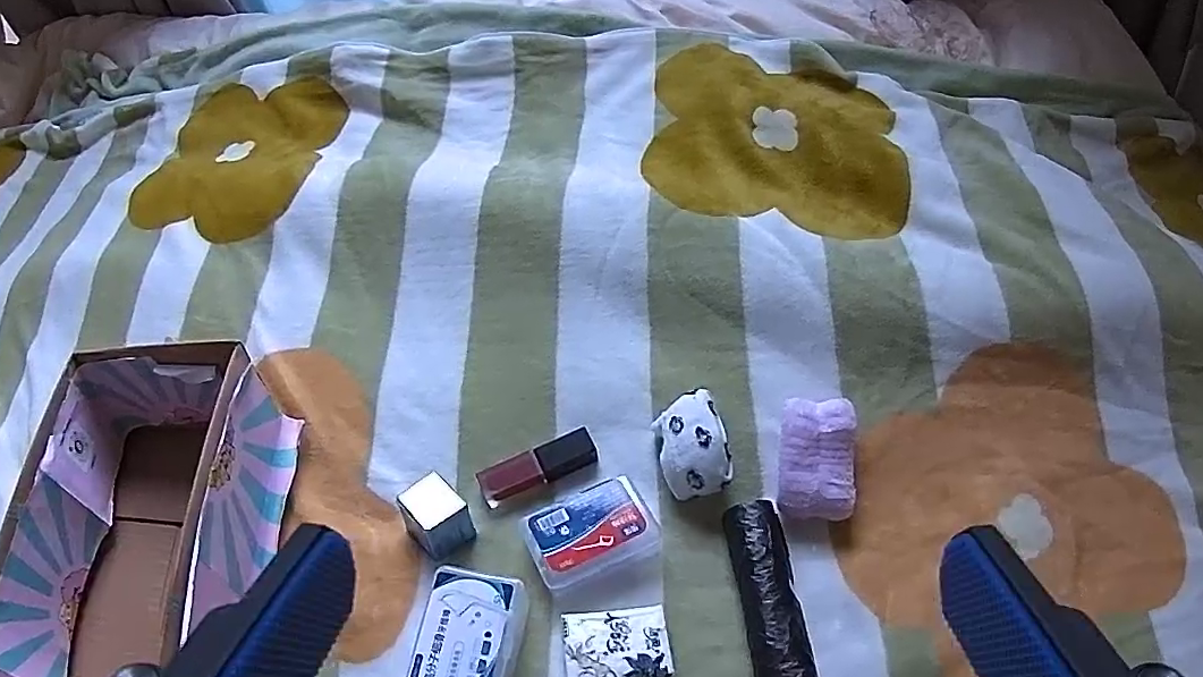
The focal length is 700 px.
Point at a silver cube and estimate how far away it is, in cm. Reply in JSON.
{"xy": [438, 519], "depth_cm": 41.4}
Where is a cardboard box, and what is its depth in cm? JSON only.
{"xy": [154, 483], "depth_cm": 44.0}
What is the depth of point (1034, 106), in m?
0.67
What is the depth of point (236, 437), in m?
0.39
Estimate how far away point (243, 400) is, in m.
0.41
